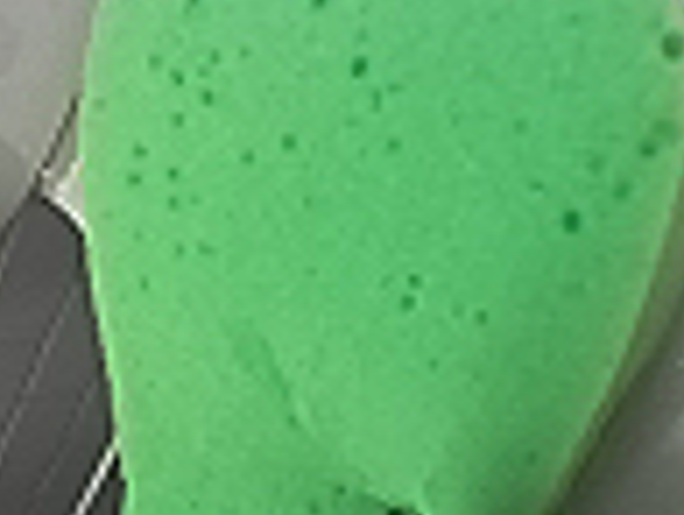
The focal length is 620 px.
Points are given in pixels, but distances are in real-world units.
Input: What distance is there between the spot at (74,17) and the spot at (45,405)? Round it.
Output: That's roughly 0.53 m.
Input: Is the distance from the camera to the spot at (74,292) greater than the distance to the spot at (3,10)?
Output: yep
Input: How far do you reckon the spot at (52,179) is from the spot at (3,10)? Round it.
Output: I get 0.08 m.
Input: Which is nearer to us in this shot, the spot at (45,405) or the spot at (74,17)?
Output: That's the spot at (74,17).
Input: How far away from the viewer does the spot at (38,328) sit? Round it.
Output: Approximately 0.61 m.
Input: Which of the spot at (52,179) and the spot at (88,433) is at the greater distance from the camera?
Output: I think the spot at (88,433).
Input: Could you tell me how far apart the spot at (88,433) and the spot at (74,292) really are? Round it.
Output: Looks like 0.23 m.
